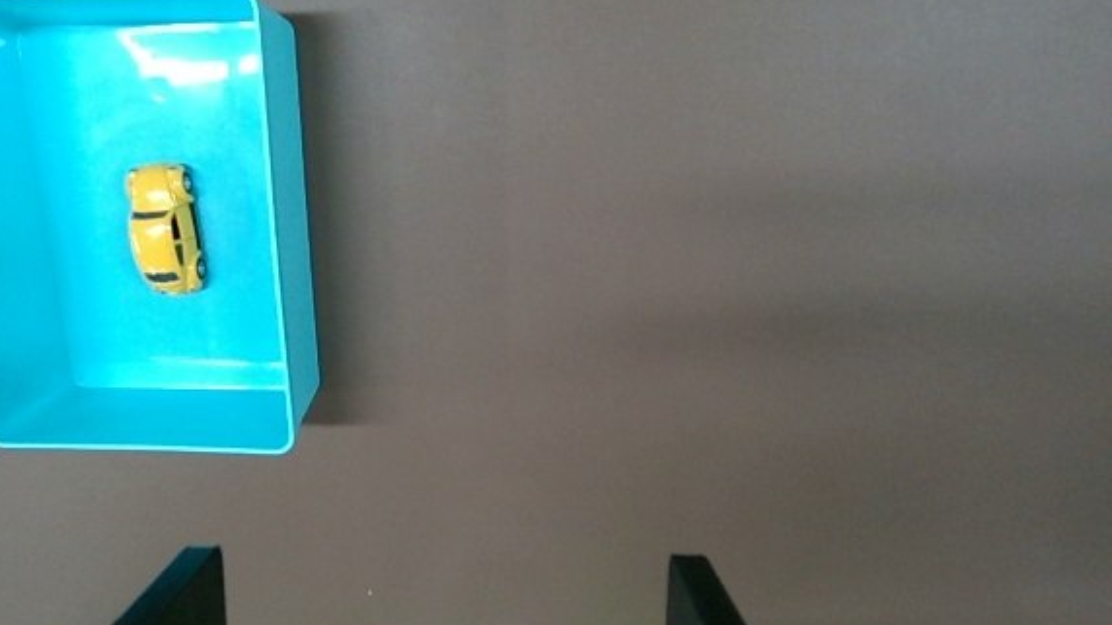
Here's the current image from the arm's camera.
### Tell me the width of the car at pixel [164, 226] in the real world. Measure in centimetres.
4.9 cm

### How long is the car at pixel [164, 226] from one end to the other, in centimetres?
10.4 cm

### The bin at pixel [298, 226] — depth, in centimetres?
57.9 cm

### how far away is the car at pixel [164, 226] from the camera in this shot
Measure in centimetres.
58.4 cm

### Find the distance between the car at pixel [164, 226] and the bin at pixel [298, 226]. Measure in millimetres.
106 mm

